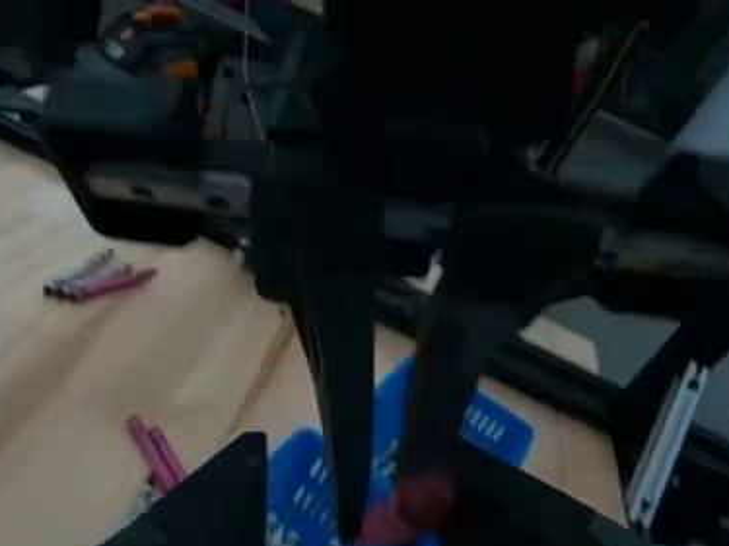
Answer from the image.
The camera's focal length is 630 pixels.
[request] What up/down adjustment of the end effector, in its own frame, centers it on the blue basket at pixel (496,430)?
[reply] The gripper should go 16.9 cm down.
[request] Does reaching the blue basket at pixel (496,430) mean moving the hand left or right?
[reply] I'm going with right.
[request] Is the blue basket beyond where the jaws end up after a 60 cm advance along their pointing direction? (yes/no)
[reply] No.
